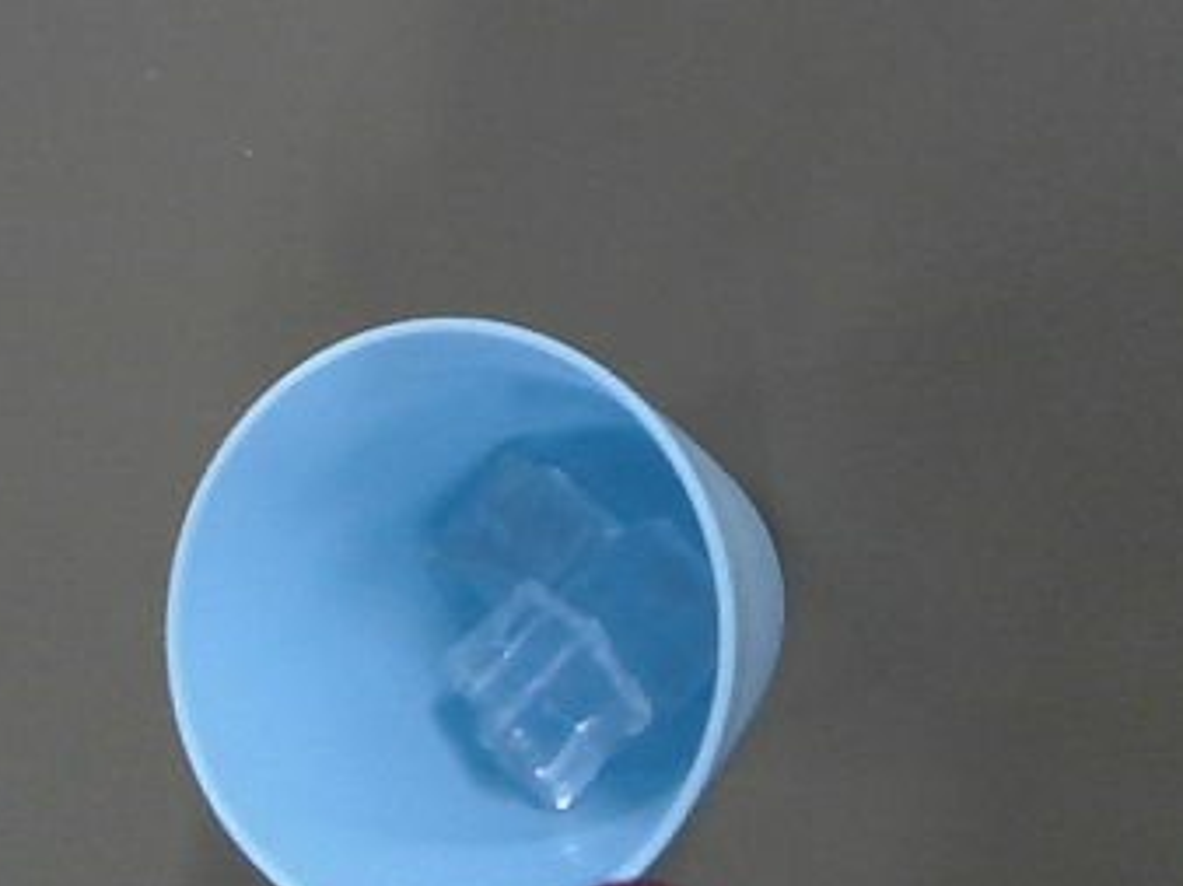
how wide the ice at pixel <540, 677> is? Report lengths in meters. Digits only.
0.029
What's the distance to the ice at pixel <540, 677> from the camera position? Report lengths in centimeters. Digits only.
25.2
